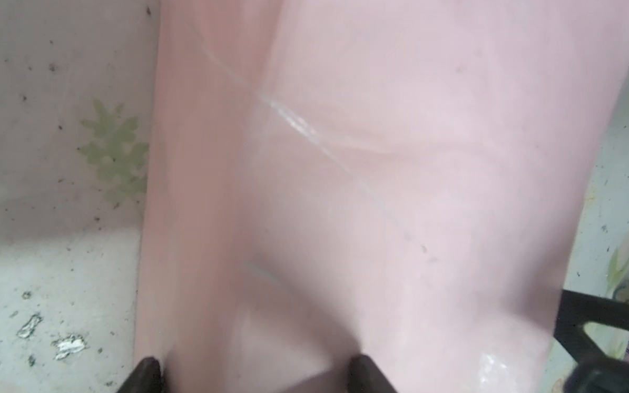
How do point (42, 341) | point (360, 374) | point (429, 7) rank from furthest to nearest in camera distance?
1. point (42, 341)
2. point (360, 374)
3. point (429, 7)

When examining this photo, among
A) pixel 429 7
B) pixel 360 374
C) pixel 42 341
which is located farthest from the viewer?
pixel 42 341

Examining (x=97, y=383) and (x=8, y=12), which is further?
(x=97, y=383)

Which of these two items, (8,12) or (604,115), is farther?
(604,115)

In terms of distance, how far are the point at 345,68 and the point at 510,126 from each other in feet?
0.170

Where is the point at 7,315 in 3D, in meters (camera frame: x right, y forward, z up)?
(-0.103, 0.106, -0.038)

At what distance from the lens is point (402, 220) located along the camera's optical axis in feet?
0.290

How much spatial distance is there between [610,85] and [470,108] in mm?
57

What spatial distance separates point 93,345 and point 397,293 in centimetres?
11.3

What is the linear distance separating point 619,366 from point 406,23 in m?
0.109

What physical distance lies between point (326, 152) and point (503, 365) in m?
0.109

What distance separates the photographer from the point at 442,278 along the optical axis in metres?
0.104

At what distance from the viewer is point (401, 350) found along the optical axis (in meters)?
0.105

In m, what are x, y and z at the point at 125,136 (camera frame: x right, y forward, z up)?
(-0.067, 0.115, 0.020)

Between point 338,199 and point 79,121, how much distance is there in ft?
0.297

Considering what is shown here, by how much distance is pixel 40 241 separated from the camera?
10.7cm

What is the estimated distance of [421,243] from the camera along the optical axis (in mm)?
95

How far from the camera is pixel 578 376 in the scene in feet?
0.392

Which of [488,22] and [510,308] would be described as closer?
[488,22]

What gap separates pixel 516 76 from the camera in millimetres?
91

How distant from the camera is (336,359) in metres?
0.090

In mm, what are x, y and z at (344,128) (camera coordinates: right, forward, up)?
(5, 70, 12)

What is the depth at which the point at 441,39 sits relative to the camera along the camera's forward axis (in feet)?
0.246
